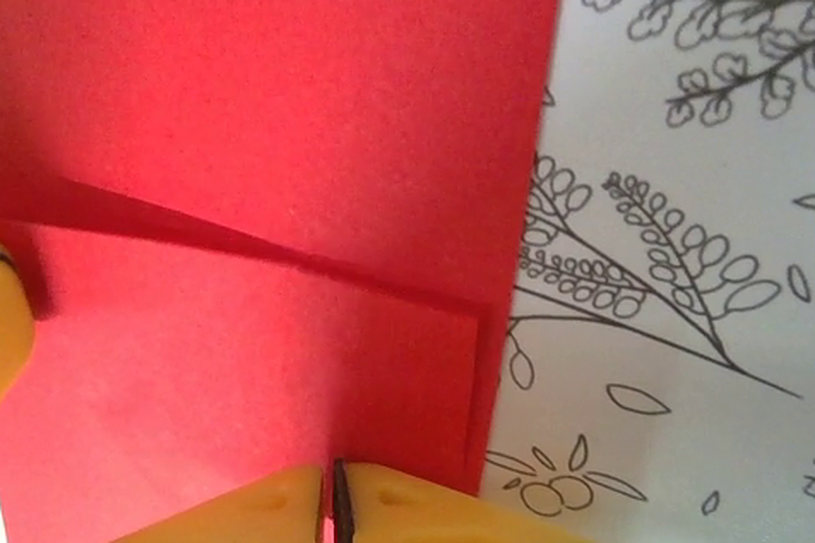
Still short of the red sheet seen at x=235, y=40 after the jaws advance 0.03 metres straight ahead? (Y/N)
N
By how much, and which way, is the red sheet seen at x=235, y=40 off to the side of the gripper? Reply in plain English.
Lining my fingers up with the red sheet seen at x=235, y=40 takes a sideways move of 1.2 centimetres to the left.
